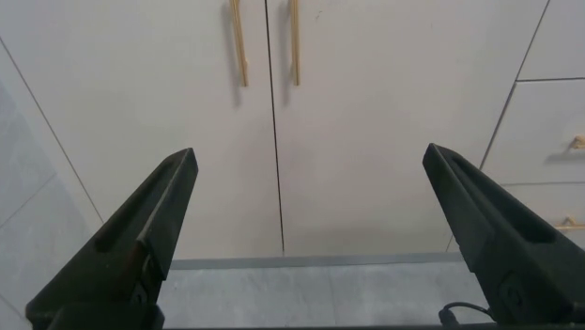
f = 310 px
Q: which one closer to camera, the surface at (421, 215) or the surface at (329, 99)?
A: the surface at (329, 99)
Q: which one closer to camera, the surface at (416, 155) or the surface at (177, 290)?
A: the surface at (416, 155)
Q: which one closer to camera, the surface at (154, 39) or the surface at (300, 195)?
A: the surface at (154, 39)
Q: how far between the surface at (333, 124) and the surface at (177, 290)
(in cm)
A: 60 centimeters
